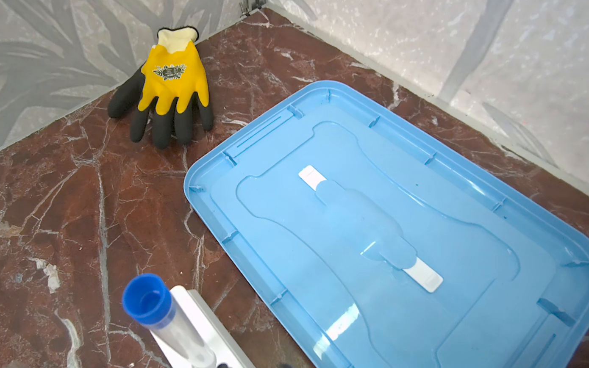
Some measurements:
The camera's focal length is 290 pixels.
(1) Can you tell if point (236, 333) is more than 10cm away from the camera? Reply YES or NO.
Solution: YES.
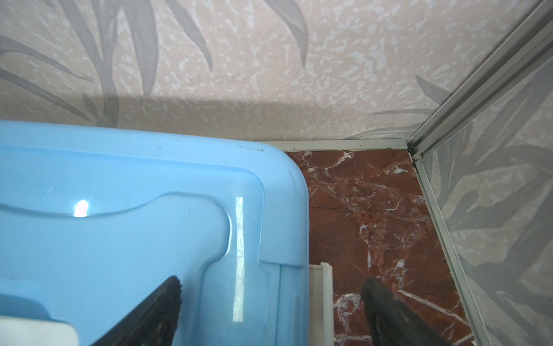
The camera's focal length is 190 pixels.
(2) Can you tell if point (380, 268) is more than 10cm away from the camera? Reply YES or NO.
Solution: YES.
